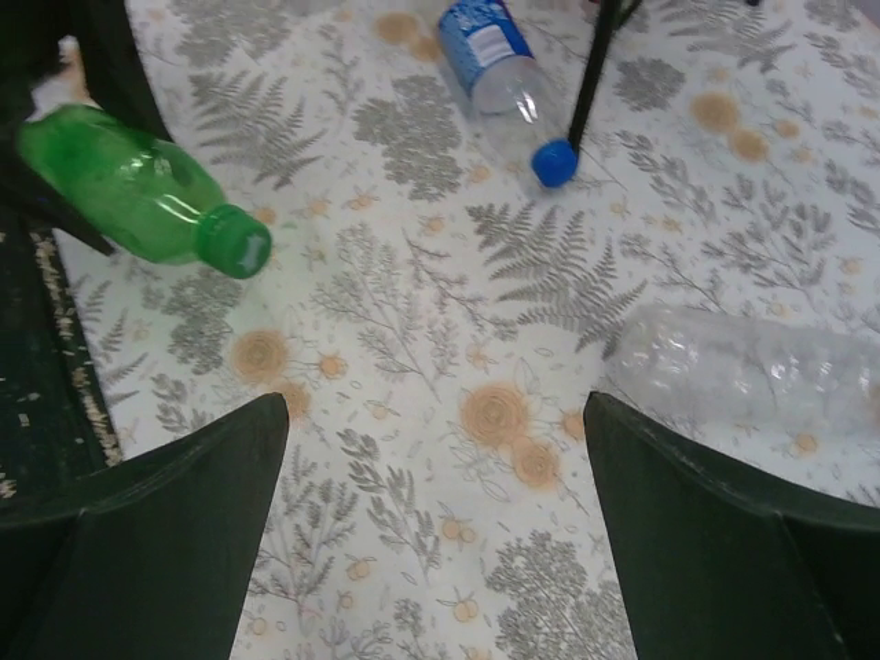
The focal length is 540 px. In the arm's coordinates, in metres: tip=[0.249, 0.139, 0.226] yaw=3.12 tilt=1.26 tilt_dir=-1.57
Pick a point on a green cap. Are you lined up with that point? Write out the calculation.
Green cap: at (234, 244)
Spot straight below the gripper: (455, 492)
Offset right in the picture ≈ -0.101 m
Offset up in the picture ≈ 0.097 m
Picture right, in the arm's axes = (cos(yaw), sin(yaw)) = (cos(3.12), sin(3.12)) = (-1.000, 0.022)
Picture up, in the arm's axes = (-sin(yaw), cos(yaw)) = (-0.022, -1.000)
Move = offset right × picture right + offset up × picture up = -0.101 × (-1.000, 0.022) + 0.097 × (-0.022, -1.000) = (0.099, -0.099) m
New position = tip + move = (0.249, 0.139) + (0.099, -0.099) = (0.348, 0.040) m
Distance to move = √(0.099² + (-0.099)²) = 0.140 m
Lined up (within 0.02 m)? 0.140 ≥ 0.02, so no
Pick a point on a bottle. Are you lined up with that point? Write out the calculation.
Bottle: at (145, 193)
Spot straight below the gripper: (455, 492)
Offset right in the picture ≈ -0.145 m
Offset up in the picture ≈ 0.121 m
Picture right, in the arm's axes = (cos(yaw), sin(yaw)) = (cos(3.12), sin(3.12)) = (-1.000, 0.022)
Picture up, in the arm's axes = (-sin(yaw), cos(yaw)) = (-0.022, -1.000)
Move = offset right × picture right + offset up × picture up = -0.145 × (-1.000, 0.022) + 0.121 × (-0.022, -1.000) = (0.142, -0.124) m
New position = tip + move = (0.249, 0.139) + (0.142, -0.124) = (0.391, 0.015) m
Distance to move = √(0.142² + (-0.124)²) = 0.189 m
Lined up (within 0.02 m)? 0.189 ≥ 0.02, so no
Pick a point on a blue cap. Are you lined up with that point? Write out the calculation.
Blue cap: at (554, 161)
Spot straight below the gripper: (455, 492)
Offset right in the picture ≈ 0.071 m
Offset up in the picture ≈ 0.218 m
Picture right, in the arm's axes = (cos(yaw), sin(yaw)) = (cos(3.12), sin(3.12)) = (-1.000, 0.022)
Picture up, in the arm's axes = (-sin(yaw), cos(yaw)) = (-0.022, -1.000)
Move = offset right × picture right + offset up × picture up = 0.071 × (-1.000, 0.022) + 0.218 × (-0.022, -1.000) = (-0.076, -0.216) m
New position = tip + move = (0.249, 0.139) + (-0.076, -0.216) = (0.173, -0.077) m
Distance to move = √((-0.076)² + (-0.216)²) = 0.229 m
Lined up (within 0.02 m)? 0.229 ≥ 0.02, so no
